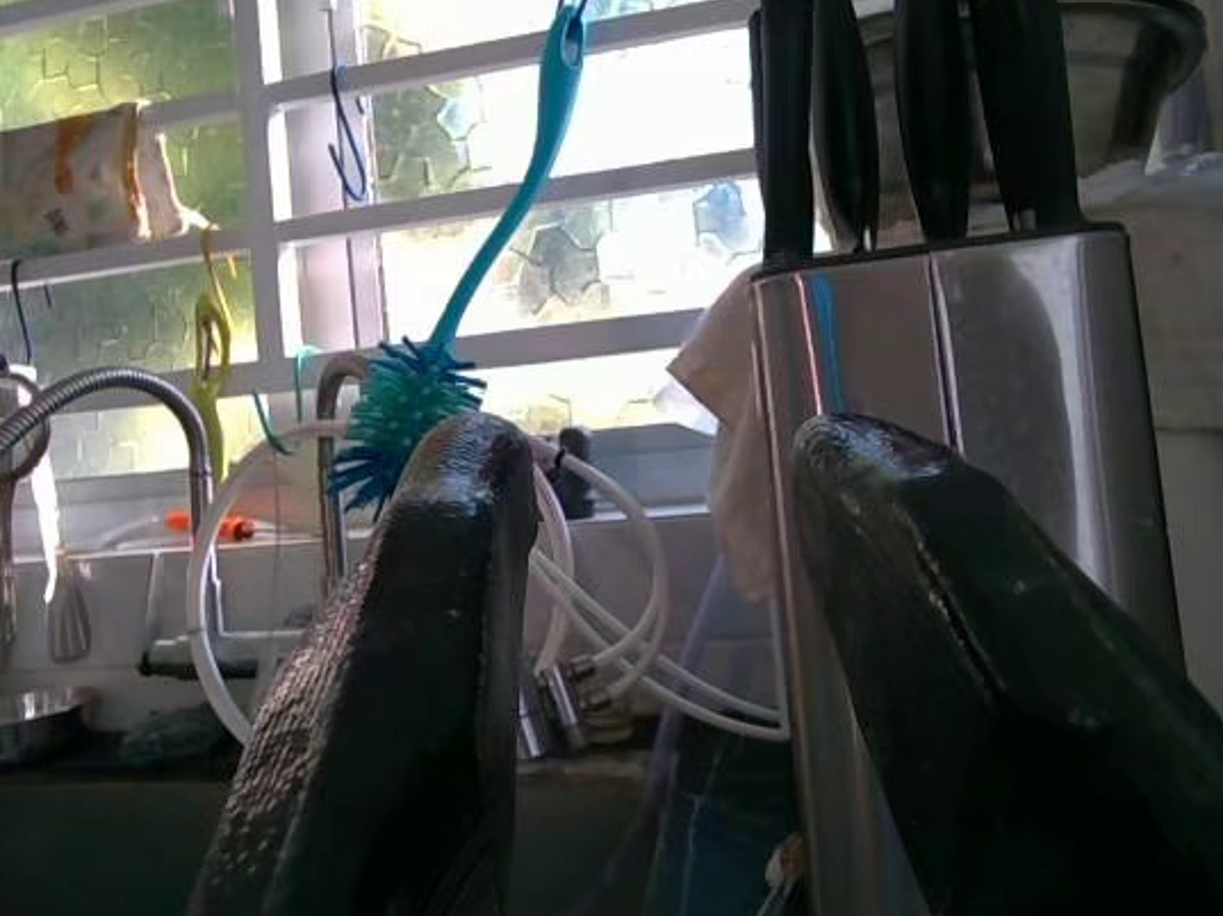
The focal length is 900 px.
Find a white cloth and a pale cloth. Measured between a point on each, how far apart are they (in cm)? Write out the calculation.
White cloth: at (736, 397), depth ≈ 45.0 cm
Pale cloth: at (44, 190), depth ≈ 71.0 cm
Difference across the image ≈ 52.2 cm
Depth difference = 71.0 − 45.0 = 26.0 cm
Straight-line distance = √(difference across the image² + depth difference²) = √(52.2² + 26.0²) = 58.3 cm
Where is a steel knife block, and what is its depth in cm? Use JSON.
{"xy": [975, 420], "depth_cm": 25.6}
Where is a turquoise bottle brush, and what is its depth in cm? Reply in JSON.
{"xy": [406, 406], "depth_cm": 43.0}
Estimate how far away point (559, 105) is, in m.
0.559
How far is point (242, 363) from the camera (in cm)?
67.1
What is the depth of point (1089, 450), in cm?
25.0
